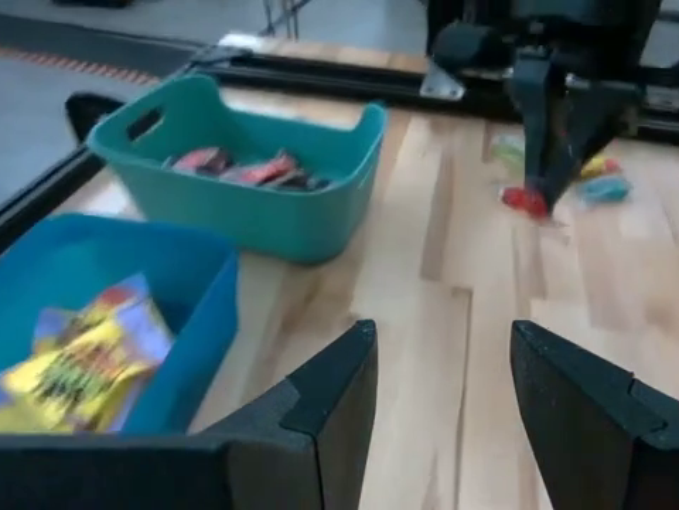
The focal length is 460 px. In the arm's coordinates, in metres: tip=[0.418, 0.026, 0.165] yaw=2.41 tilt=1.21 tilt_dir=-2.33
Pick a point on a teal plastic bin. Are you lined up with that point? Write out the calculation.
Teal plastic bin: at (294, 225)
Where the gripper would land if it went straight down: below the picture
Error right in the picture ≈ -0.080 m
Error up in the picture ≈ 0.185 m
Picture right, in the arm's axes = (cos(yaw), sin(yaw)) = (cos(2.41), sin(2.41)) = (-0.744, 0.668)
Picture up, in the arm's axes = (-sin(yaw), cos(yaw)) = (-0.668, -0.744)
Move = error right * picture right + error up * picture up = -0.080 * (-0.744, 0.668) + 0.185 * (-0.668, -0.744) = (-0.064, -0.191) m
Target = tip + move = (0.418, 0.026) + (-0.064, -0.191) = (0.354, -0.165) m
Distance to move = sqrt((-0.064)^2 + (-0.191)^2) = 0.201 m
Lined up (within 0.02 m)? 0.201 >= 0.02, so no
